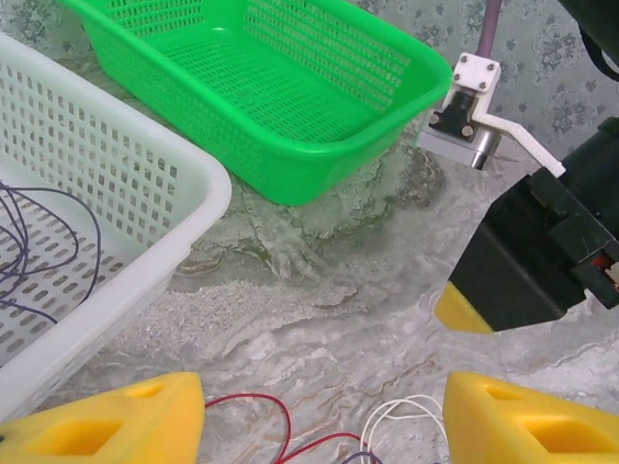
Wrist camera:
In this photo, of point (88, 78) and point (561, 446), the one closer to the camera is point (561, 446).
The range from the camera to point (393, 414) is 0.291m.
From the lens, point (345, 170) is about 0.399m away.
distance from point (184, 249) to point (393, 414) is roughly 0.181m
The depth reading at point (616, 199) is 0.188m.
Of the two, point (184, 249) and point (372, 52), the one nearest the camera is point (184, 249).
